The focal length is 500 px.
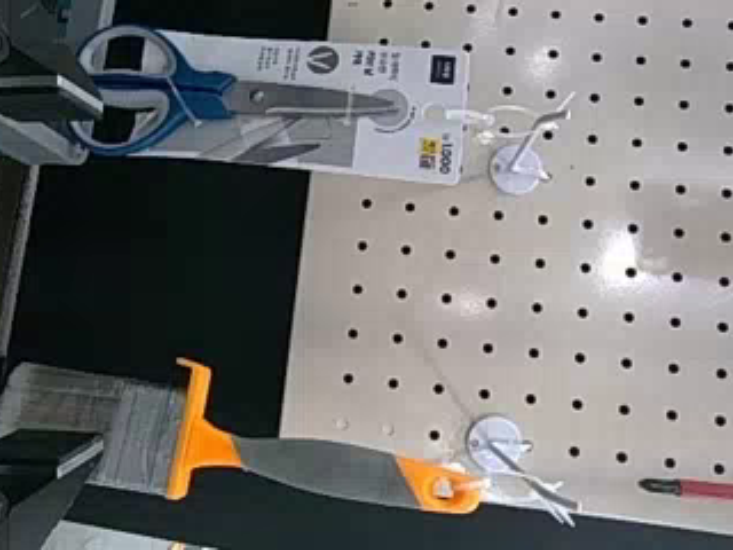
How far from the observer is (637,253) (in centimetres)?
36.5

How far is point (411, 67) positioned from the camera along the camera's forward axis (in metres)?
0.271

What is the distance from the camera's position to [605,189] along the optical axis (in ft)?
1.214

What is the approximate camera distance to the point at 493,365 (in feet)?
1.147

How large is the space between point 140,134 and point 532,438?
0.311 meters

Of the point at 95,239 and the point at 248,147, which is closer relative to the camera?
the point at 248,147

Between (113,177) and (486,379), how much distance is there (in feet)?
1.155

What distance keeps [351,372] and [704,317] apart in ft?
0.813

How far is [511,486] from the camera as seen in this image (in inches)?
12.94

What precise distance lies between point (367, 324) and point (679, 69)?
30.5cm

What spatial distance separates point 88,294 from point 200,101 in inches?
9.64

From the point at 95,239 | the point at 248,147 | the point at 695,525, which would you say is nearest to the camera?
the point at 248,147

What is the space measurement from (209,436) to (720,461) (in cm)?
33.4

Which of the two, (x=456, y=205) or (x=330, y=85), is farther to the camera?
(x=456, y=205)

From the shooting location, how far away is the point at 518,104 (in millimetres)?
381

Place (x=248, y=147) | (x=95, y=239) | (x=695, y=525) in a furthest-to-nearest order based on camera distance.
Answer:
(x=95, y=239) > (x=695, y=525) > (x=248, y=147)

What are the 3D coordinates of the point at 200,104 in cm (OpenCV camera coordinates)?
(-8.9, -9.1, 25.8)

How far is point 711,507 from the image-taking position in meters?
0.340

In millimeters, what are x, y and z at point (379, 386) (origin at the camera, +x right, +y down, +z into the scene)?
(8, 76, 344)

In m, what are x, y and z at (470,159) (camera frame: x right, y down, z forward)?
(0.074, -0.084, 0.366)

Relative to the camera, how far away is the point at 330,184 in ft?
1.182

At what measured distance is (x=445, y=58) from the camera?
10.72 inches

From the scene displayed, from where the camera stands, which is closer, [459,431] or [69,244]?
[459,431]
